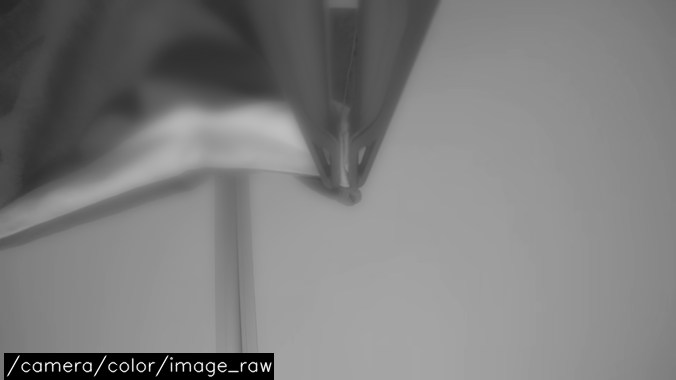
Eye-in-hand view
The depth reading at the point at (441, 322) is three hundred twenty-nine millimetres.
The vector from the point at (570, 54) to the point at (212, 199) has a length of five hundred ninety-four millimetres.
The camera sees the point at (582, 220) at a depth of three hundred fourteen millimetres.
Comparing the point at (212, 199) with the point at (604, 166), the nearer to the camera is the point at (604, 166).
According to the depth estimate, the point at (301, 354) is three hundred sixty-one millimetres from the camera.
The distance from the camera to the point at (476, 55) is three hundred ninety millimetres.
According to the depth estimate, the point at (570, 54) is three hundred fifty-four millimetres from the camera.
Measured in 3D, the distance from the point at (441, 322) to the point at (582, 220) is two hundred nineteen millimetres.
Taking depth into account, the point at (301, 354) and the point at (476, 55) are five hundred thirteen millimetres apart.
